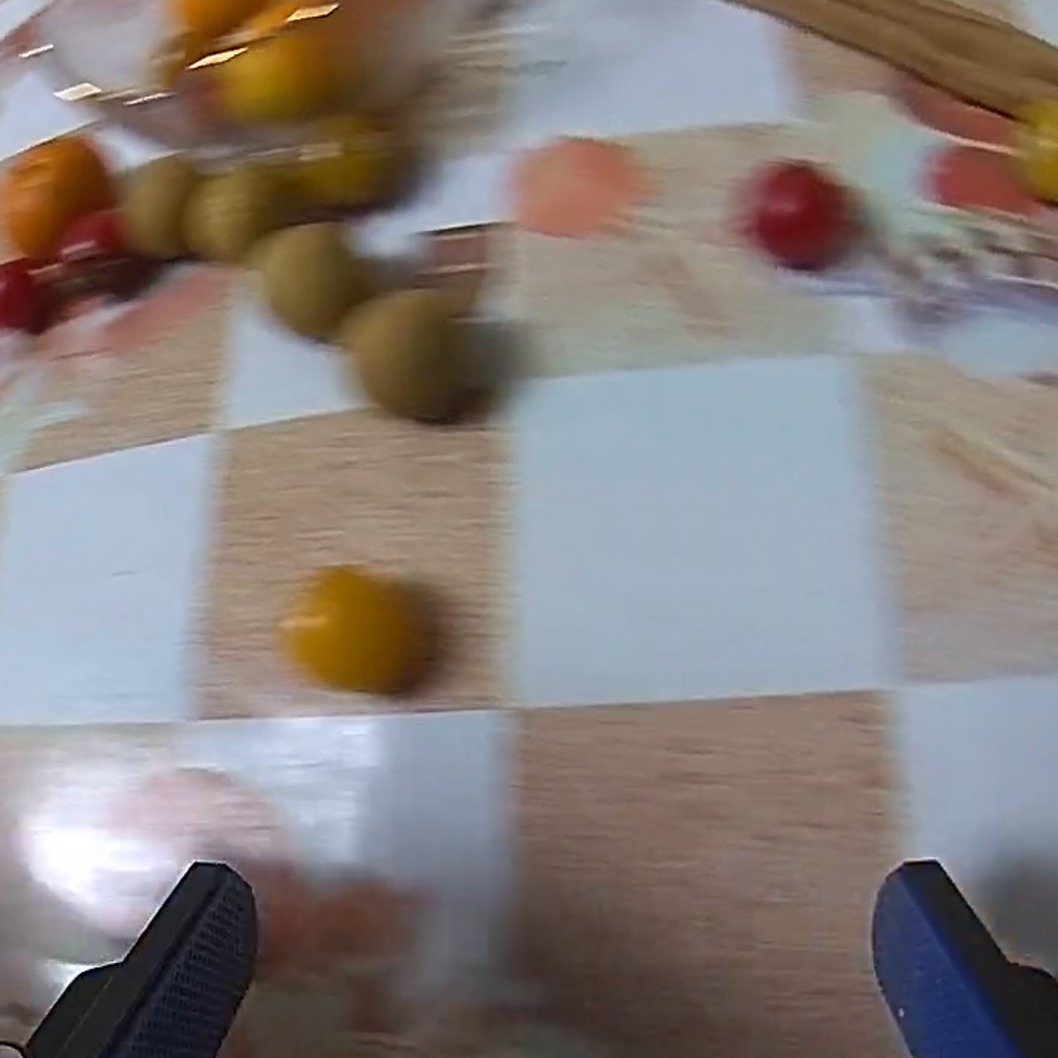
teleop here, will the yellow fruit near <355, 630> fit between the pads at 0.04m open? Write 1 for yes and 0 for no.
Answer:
1
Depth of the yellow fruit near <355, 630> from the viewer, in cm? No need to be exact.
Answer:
~15cm
